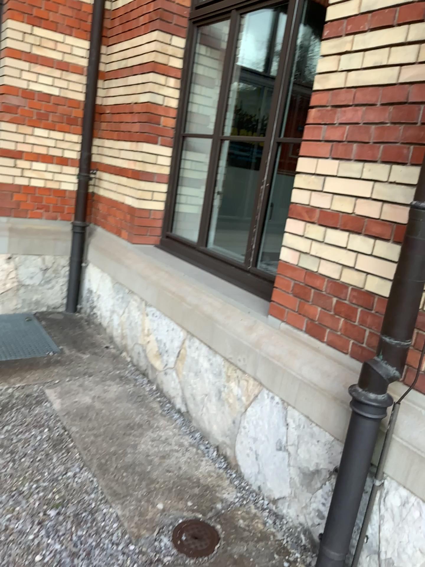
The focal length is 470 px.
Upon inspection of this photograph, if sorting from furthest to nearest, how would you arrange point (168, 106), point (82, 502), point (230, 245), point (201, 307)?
1. point (168, 106)
2. point (230, 245)
3. point (201, 307)
4. point (82, 502)

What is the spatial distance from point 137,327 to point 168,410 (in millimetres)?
787

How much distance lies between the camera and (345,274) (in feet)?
6.50

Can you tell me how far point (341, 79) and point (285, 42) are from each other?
0.77 meters

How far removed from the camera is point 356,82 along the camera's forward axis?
1.93 metres

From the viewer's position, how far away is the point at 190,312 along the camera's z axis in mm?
2869

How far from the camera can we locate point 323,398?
6.43ft

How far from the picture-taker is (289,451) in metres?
2.13

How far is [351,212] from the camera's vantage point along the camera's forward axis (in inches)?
76.5

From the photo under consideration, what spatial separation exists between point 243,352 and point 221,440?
57 cm

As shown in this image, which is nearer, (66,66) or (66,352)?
(66,352)

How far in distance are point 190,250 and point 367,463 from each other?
2122 millimetres

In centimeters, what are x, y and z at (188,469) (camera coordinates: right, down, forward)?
(-12, 97, 238)

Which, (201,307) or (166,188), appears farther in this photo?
(166,188)

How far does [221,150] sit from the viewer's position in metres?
3.20

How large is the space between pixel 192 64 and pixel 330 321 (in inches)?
98.8

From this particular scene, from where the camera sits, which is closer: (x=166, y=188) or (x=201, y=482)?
(x=201, y=482)

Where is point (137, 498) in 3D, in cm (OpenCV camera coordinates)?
(-34, 100, 213)

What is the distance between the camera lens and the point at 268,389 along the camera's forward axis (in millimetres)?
2256

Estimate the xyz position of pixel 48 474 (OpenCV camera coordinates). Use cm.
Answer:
(-77, 93, 223)

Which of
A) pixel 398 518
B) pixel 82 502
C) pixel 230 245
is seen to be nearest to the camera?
pixel 398 518

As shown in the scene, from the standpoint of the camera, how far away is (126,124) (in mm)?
3934

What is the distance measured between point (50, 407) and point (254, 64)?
2.96 m
